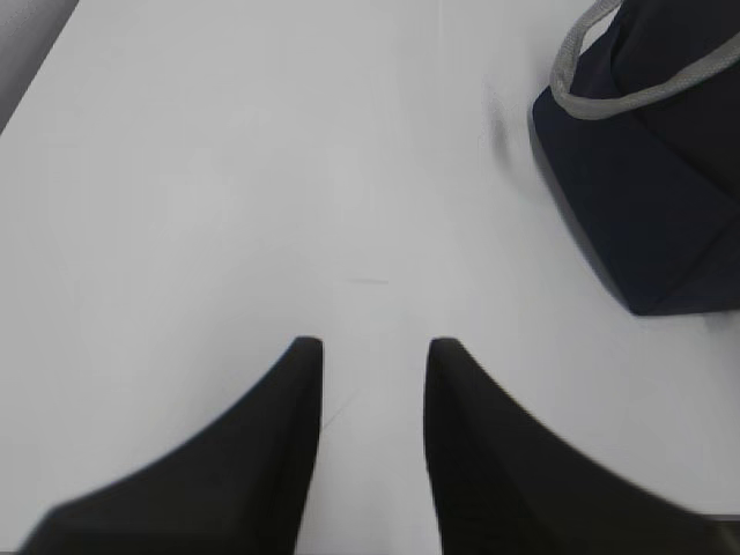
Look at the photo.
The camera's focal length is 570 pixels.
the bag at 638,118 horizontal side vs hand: right
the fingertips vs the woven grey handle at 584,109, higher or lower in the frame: lower
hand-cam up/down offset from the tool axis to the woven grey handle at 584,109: 2.8 centimetres up
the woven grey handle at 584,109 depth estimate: 38.5 centimetres
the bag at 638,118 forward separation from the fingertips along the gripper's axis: 28.3 centimetres
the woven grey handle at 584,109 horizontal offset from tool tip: 14.0 centimetres to the right
